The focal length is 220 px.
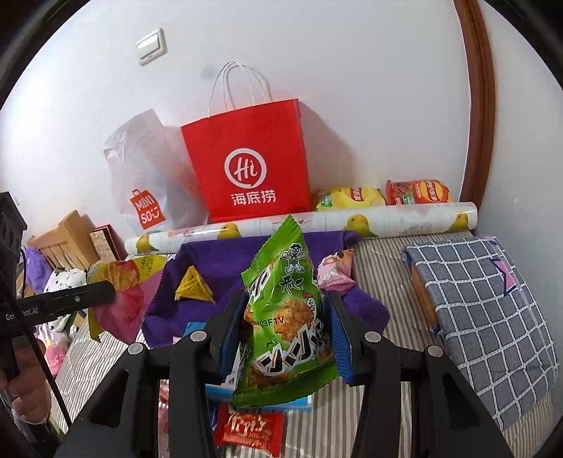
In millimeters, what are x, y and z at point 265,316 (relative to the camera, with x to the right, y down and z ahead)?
(-9, 32, 86)

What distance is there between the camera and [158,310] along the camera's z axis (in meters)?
0.298

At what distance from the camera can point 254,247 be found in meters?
0.416

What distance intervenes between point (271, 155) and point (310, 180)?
166 mm

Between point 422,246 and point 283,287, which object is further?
point 422,246

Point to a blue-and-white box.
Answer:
(299,401)

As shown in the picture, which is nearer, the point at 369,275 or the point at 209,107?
the point at 369,275

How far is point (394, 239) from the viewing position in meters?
0.400

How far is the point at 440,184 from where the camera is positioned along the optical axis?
429mm

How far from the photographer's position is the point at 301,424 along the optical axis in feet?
0.567

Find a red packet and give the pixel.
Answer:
[247, 428]

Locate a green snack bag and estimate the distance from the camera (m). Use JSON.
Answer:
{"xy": [285, 316], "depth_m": 0.084}

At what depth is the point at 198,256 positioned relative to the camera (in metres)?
0.430

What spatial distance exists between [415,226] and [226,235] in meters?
0.378

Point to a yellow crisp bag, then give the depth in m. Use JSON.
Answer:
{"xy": [348, 199], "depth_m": 0.456}

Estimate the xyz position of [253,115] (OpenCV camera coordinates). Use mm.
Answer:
(-57, -219, 335)

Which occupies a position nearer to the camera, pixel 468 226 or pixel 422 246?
pixel 422 246

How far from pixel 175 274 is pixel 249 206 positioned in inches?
8.17

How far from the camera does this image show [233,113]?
1.099 feet

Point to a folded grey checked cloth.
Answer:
(486,316)

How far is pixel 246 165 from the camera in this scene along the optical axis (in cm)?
39.3

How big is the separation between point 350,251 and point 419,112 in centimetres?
38.8
